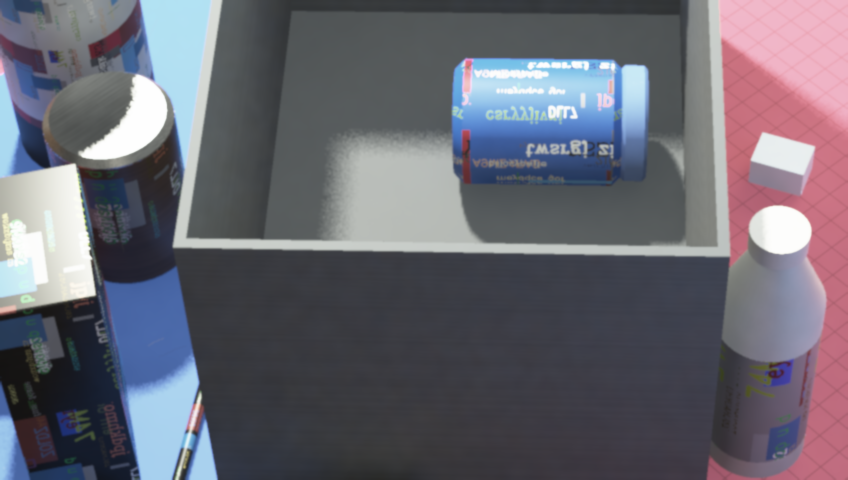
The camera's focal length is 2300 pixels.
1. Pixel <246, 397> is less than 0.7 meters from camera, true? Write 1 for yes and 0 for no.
0
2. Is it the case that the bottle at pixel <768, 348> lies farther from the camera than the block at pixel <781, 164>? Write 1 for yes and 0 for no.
0
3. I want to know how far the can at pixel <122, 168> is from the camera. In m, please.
1.27
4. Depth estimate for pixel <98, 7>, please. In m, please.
1.31
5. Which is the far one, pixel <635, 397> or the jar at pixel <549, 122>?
jar at pixel <549, 122>
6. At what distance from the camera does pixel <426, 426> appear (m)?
1.18
